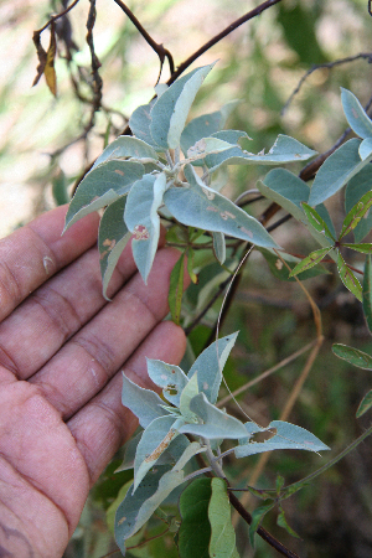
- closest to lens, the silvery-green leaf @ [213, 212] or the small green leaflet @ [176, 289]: silvery-green leaf
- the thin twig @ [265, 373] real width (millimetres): 3
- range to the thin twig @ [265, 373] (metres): 0.336
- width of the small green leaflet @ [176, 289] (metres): 0.007
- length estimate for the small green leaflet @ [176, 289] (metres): 0.035
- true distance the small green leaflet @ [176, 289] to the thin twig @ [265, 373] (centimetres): 7.3
